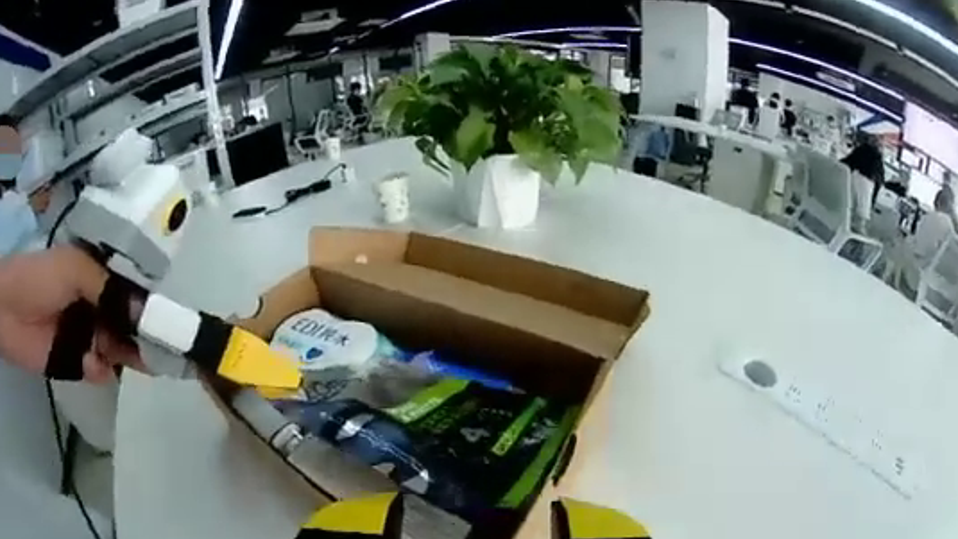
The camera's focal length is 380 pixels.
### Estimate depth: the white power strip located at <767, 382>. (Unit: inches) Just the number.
11.5

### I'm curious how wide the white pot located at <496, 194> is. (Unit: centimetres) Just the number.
13.5

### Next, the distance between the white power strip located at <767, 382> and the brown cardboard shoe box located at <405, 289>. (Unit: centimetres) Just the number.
36.0

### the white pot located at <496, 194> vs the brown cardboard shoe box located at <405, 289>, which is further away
white pot

